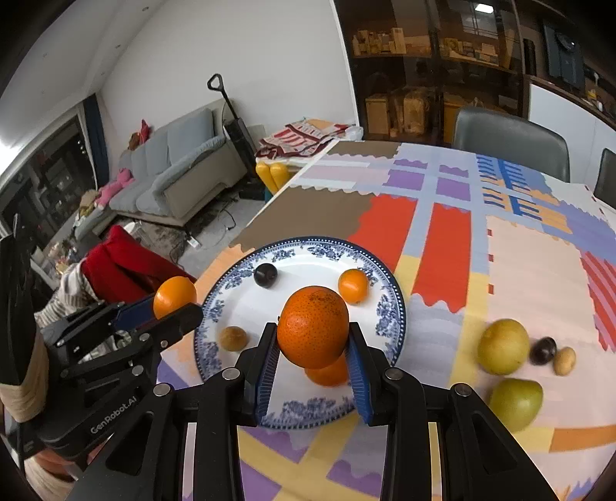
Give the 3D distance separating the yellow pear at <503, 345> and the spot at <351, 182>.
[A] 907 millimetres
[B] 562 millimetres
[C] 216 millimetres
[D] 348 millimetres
D
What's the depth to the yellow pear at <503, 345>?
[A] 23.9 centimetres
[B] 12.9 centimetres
B
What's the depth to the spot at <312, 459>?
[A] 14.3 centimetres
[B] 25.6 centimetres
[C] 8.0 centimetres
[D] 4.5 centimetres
A
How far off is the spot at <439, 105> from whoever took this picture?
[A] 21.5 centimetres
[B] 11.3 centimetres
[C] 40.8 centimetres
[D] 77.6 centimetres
D
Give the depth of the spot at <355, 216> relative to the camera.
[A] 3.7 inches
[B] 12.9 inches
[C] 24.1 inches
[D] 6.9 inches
B
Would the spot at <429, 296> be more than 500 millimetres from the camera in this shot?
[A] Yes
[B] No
B
